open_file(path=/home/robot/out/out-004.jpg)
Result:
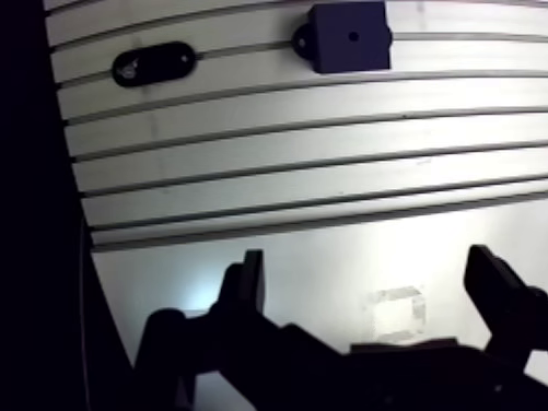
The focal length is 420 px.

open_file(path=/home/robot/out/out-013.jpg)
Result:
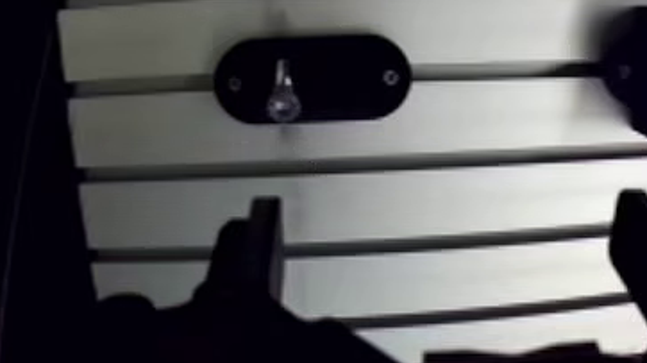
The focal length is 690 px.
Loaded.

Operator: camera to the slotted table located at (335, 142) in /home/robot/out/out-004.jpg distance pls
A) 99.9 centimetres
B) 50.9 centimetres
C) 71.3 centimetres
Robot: B) 50.9 centimetres
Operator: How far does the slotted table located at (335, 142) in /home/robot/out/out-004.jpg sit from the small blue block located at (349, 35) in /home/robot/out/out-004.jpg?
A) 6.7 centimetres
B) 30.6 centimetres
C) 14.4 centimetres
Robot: C) 14.4 centimetres
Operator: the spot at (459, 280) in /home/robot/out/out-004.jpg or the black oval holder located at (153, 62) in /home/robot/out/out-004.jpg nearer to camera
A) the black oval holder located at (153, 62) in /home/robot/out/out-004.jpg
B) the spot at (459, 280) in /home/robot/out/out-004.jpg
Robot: A) the black oval holder located at (153, 62) in /home/robot/out/out-004.jpg
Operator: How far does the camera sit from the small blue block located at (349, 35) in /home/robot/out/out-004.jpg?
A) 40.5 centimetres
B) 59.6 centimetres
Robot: A) 40.5 centimetres
